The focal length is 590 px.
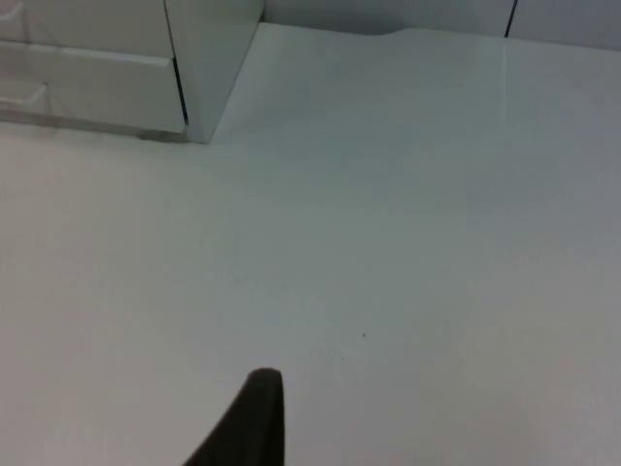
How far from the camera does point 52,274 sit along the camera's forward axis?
0.487m

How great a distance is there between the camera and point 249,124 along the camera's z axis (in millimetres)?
614

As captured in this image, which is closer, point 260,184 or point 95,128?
point 260,184

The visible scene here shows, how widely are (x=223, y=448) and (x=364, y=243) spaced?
43.3 centimetres

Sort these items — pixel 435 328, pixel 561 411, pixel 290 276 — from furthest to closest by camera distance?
pixel 290 276
pixel 435 328
pixel 561 411

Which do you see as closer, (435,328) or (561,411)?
(561,411)

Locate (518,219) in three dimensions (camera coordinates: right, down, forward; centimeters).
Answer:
(18.6, -2.7, 52.7)

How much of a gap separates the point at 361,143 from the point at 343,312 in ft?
0.677

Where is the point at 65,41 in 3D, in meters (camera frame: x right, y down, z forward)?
(-0.210, -0.180, 0.515)

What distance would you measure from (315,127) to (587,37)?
1.178ft

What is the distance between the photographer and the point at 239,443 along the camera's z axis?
84 millimetres

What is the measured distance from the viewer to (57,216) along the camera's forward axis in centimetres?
52.7

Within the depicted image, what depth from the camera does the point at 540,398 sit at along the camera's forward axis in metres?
0.418

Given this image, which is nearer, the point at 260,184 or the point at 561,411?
the point at 561,411

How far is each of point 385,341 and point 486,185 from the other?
201mm

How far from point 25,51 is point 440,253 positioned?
1.319ft

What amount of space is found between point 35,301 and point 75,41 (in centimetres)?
22.5

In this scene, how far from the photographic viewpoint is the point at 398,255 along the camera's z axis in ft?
1.641

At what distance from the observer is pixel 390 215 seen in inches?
20.89

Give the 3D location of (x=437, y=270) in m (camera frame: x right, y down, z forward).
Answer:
(0.106, 0.017, 0.490)

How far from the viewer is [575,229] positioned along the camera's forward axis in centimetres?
52.0

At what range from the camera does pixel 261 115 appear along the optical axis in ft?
2.046

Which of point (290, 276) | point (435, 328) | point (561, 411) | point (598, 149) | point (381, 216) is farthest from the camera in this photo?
point (598, 149)
